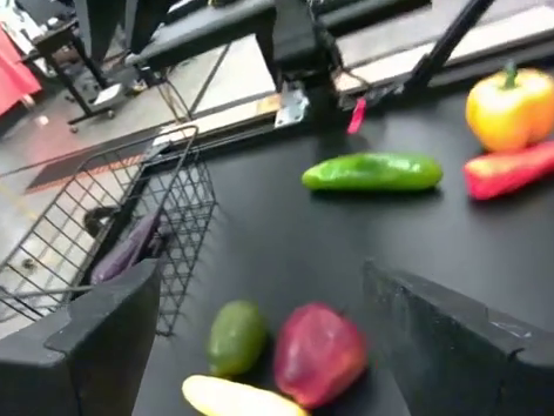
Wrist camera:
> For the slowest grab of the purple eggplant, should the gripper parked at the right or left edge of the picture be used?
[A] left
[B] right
B
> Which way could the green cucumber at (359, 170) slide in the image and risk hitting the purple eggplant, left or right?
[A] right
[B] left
B
